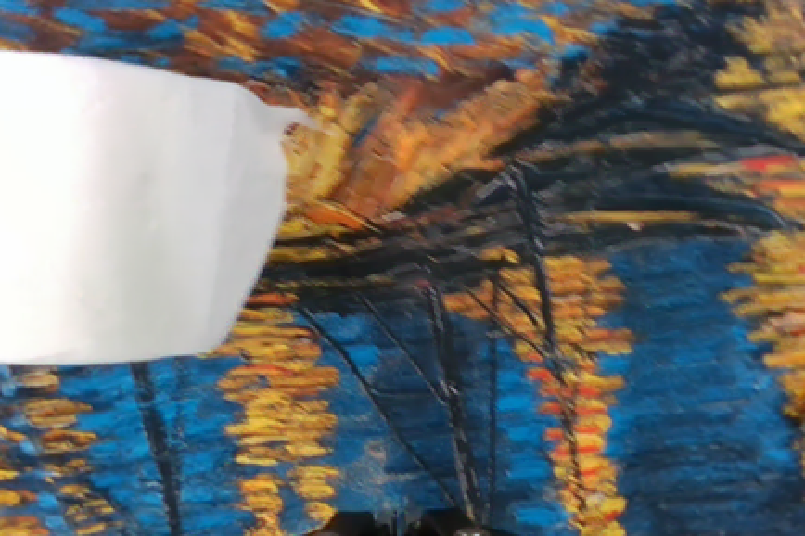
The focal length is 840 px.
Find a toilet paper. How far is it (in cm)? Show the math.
Pixel: (89, 169)
Edge pixels: (95, 60), (95, 362)
Size in pixels = 362 - 60 = 302 px
Physical size ≈ 10.5 cm
Distance from the camera = focal length × physical size / size in pixels = 840 × 10.5 / 302 = 29.2 cm
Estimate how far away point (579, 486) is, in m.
0.393
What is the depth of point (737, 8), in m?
0.365
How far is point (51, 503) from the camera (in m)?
0.408
